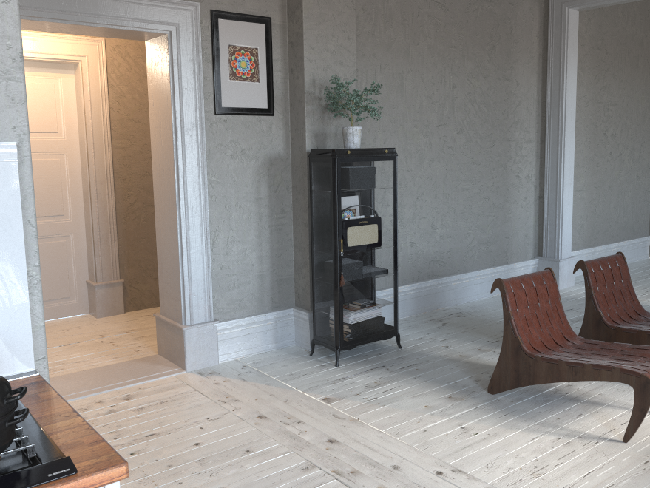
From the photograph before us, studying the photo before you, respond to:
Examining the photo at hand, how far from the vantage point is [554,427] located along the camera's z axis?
3400 millimetres

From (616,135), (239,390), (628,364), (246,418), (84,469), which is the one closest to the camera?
(84,469)

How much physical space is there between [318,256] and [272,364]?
80 centimetres

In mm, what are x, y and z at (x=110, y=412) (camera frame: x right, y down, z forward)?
(-1212, 953, 3830)

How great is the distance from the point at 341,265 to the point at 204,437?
1459 millimetres

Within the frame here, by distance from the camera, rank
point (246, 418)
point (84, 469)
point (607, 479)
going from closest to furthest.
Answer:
point (84, 469) < point (607, 479) < point (246, 418)

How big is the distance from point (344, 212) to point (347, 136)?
54cm

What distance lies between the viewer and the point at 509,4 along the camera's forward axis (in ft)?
19.8

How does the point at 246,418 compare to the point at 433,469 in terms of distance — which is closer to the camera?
the point at 433,469

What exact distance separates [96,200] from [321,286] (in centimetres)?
241

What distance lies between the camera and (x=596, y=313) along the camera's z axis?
165 inches

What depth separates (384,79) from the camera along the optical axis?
17.2ft

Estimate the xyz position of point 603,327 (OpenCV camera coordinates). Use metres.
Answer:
(1.81, 0.54, 4.16)

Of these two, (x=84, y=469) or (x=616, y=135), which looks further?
(x=616, y=135)

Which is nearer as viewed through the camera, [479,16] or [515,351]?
[515,351]

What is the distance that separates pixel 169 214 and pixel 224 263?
0.49 meters

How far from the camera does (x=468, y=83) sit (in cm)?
582

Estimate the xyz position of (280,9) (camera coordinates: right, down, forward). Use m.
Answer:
(-0.31, -1.65, 4.61)

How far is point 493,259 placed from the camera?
630 cm

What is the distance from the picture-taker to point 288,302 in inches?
194

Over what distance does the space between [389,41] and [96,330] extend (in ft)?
11.0

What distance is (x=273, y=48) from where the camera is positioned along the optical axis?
182 inches

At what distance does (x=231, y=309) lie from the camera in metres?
4.65
